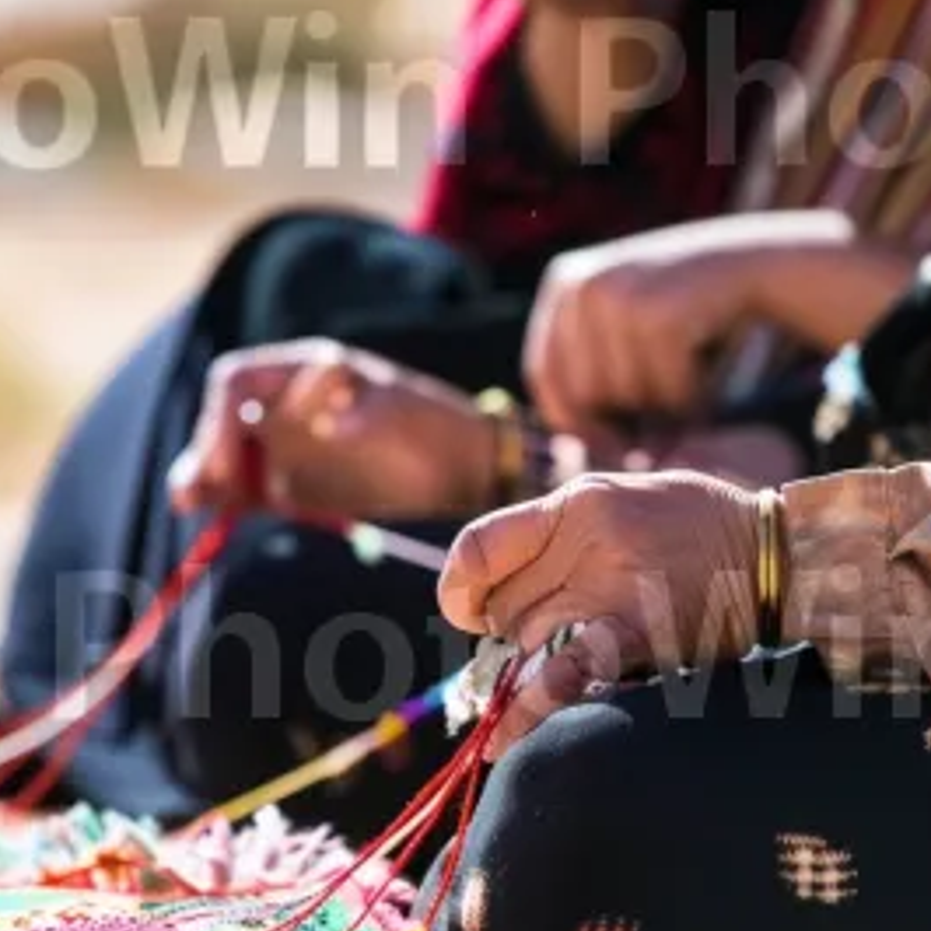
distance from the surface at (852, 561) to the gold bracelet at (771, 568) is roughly 0.03 meters
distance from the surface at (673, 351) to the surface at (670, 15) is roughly 0.37 meters
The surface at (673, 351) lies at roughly 2.08 meters from the camera.
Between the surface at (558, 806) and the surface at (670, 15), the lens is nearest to the surface at (558, 806).
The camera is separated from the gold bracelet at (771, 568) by 1.61 meters.
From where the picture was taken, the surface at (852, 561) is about 1.61 meters away.
